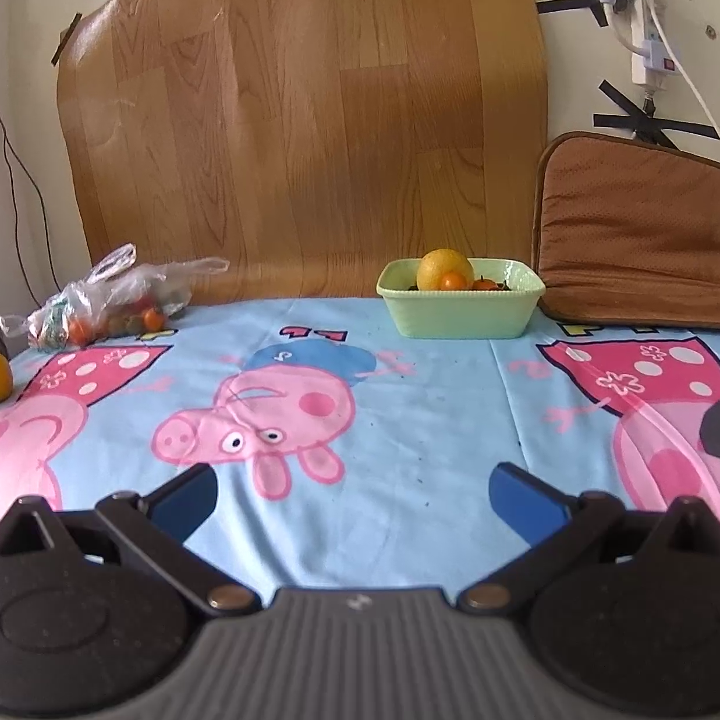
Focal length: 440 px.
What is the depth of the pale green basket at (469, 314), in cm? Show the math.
True size: about 15.1 cm
Edges: (384, 298), (539, 298)
Size in pixels = 539 - 384 = 155 px
Depth = focal length * true size / size in pixels = 440 * 15.1 / 155 = 42.9 cm
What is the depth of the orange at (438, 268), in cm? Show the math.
True size: about 6.0 cm
Edges: (417, 270), (472, 267)
Size in pixels = sqrt((472 - 417)^2 + (270 - 267)^2) = 55 px
Depth = focal length * true size / size in pixels = 440 * 6.0 / 55 = 48.0 cm
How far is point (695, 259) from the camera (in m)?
0.487
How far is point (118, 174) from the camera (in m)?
0.573
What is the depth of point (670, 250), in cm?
49.2
